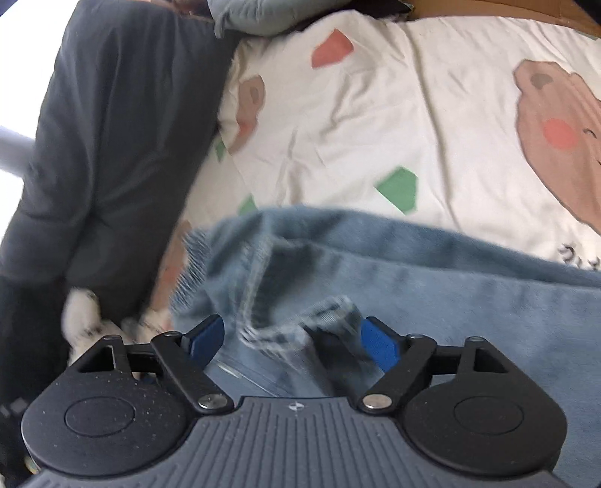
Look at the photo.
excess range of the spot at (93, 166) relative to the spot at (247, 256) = 0.11 meters
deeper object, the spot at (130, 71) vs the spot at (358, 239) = the spot at (130, 71)
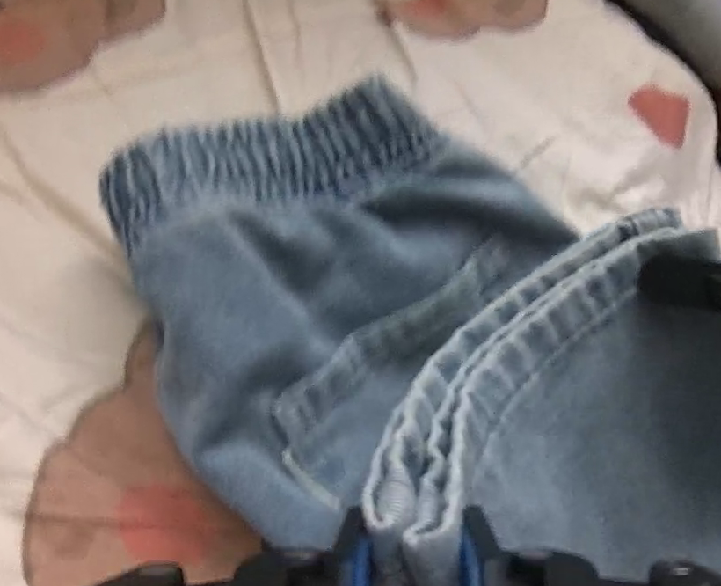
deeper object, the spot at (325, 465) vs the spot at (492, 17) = the spot at (492, 17)
